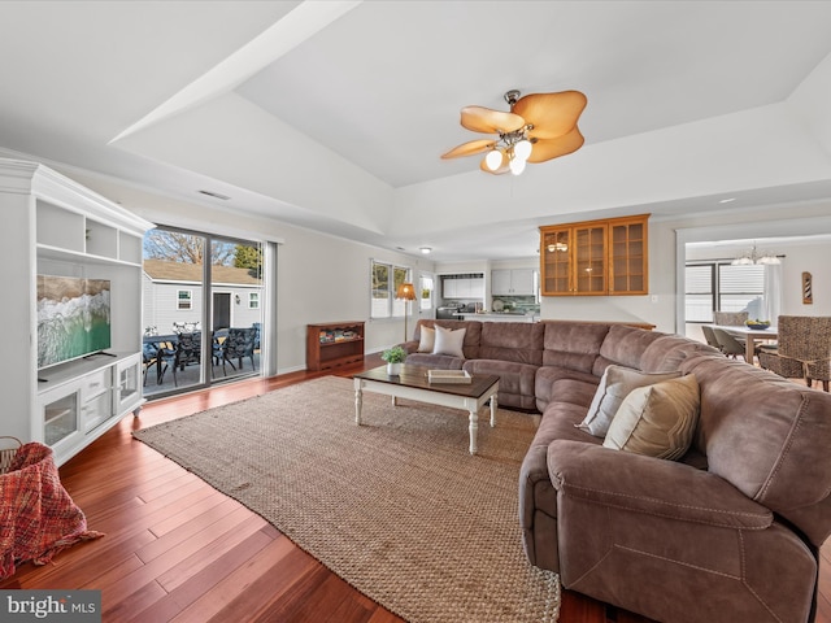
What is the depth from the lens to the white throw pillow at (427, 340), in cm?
437.1
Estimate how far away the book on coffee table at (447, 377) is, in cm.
276.9
